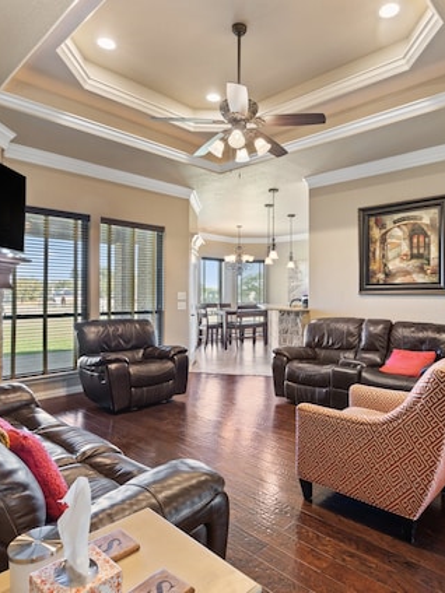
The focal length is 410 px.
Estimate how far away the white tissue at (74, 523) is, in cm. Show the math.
Edges: (77, 477), (75, 584)
True span ≈ 20.3 cm
Span in the image = √((77 − 75)² + (584 − 477)²) = 107 px
Depth = focal length × true span / span in the image = 410 × 20.3 / 107 = 77.8 cm
